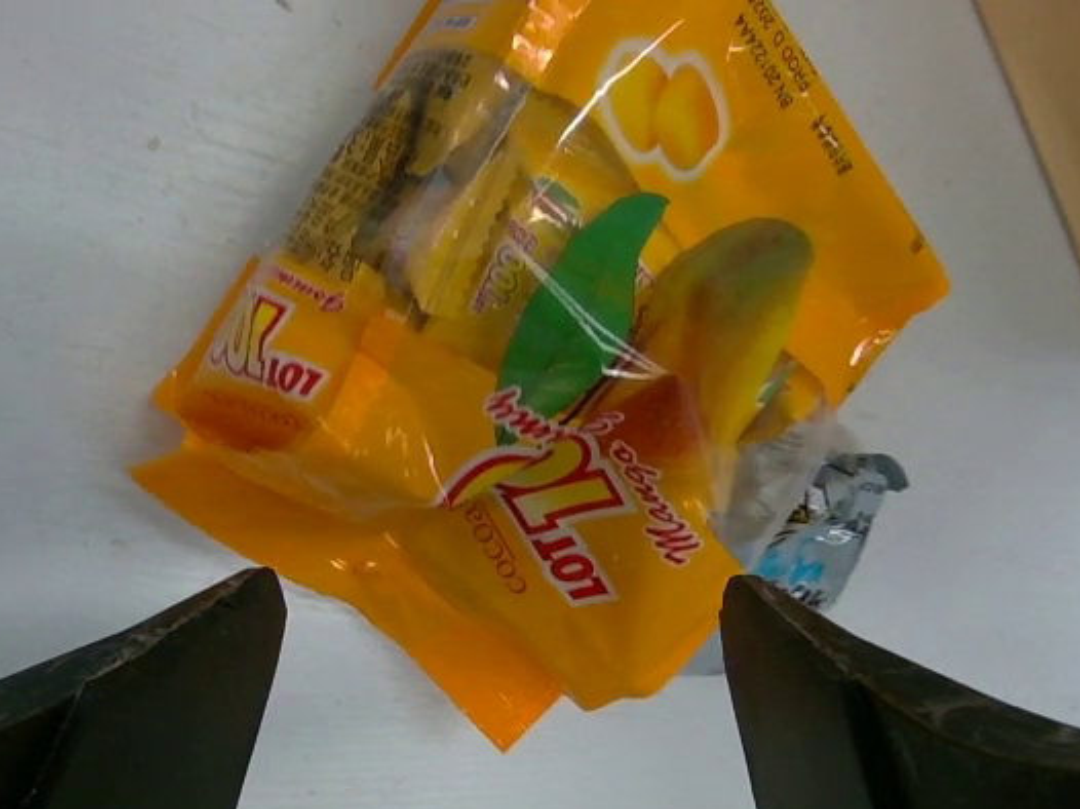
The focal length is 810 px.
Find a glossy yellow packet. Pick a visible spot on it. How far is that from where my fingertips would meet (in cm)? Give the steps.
Where the fingertips would meet: pixel (497, 591), depth ≈ 14.9 cm
Glossy yellow packet: pixel (467, 409), depth ≈ 15.3 cm
Forward = object depth - fingertip depth = 15.3 - 14.9 = 0.4 cm
Right of the fingertips ≈ -0.6 cm
Down from the fingertips ≈ -3.4 cm
Total distance = √(forward² + right² + down²) = √(0.4² + (-0.6)² + (-3.4)²) = 3.5 cm
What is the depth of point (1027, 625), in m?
0.359
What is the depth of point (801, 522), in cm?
24.7
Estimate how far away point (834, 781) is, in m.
0.095
